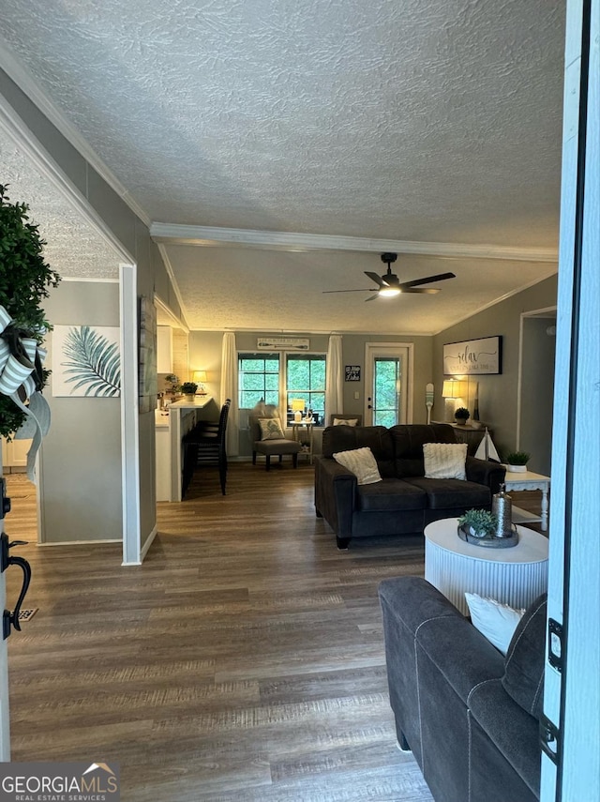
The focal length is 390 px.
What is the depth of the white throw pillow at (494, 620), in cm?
125.0
